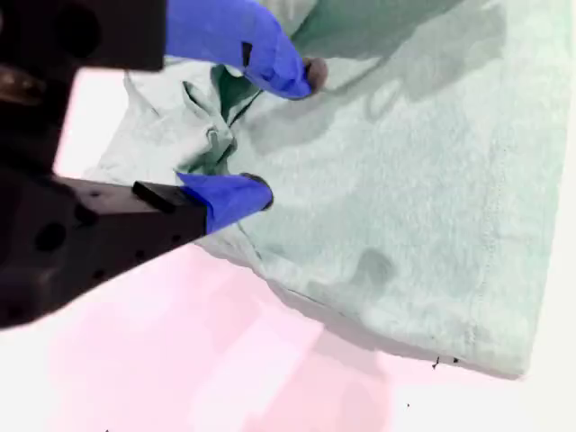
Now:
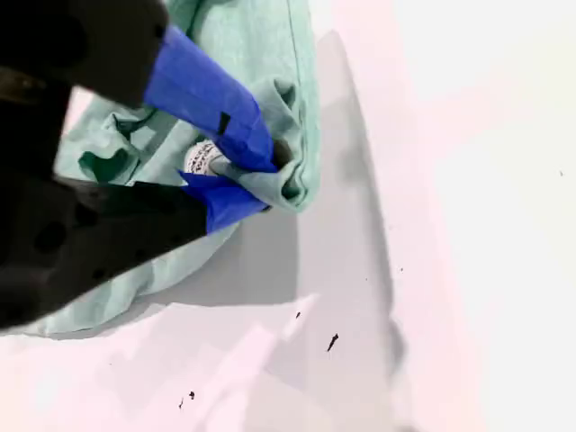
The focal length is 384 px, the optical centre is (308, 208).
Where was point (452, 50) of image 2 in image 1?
out of view
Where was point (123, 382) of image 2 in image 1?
[315, 322]
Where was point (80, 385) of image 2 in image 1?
[250, 312]
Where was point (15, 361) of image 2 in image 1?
[167, 270]
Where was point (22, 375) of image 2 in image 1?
[172, 287]
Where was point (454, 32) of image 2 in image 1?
out of view
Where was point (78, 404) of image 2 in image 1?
[242, 333]
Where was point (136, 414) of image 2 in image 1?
[328, 364]
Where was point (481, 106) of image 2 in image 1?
out of view
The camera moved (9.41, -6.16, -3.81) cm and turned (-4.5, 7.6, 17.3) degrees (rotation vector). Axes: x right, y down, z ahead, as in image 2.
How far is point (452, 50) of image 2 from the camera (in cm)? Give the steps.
Match in image 1: out of view, so can't triangulate
Depth ≈ 15.3 cm
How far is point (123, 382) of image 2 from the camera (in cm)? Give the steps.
Match in image 1: (315, 322)
Lens distortion: too large to triangulate
Depth ≈ 21.4 cm
